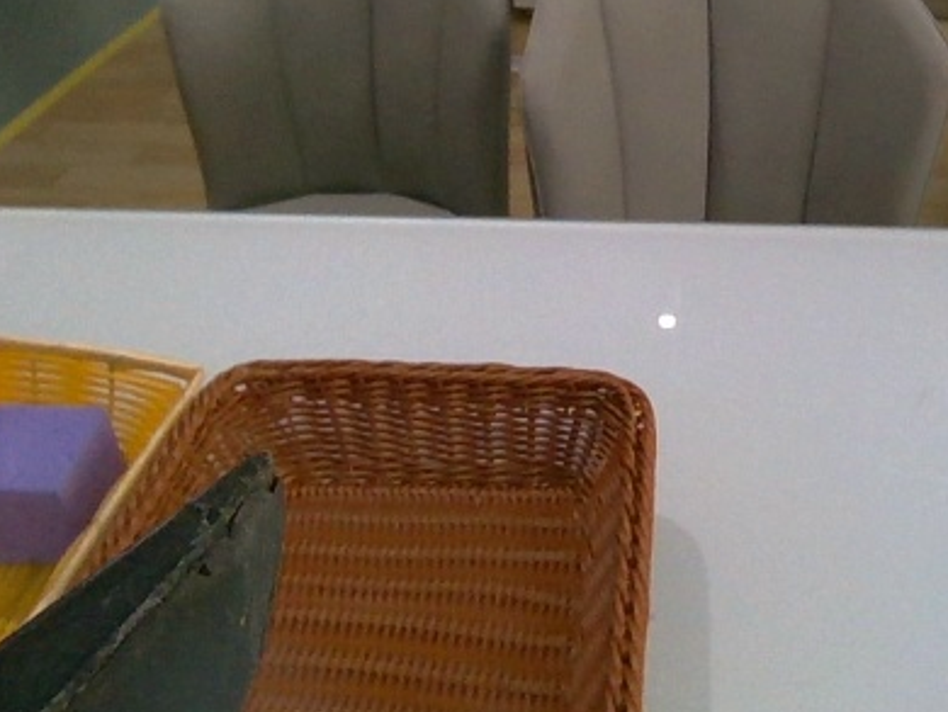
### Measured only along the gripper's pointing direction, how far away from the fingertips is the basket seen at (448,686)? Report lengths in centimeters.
I'd say 21.3 cm.

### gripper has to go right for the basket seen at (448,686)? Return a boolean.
False

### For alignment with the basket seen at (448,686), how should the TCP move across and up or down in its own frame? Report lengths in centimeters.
You'd move 8.0 cm to the left and 31.6 cm down.

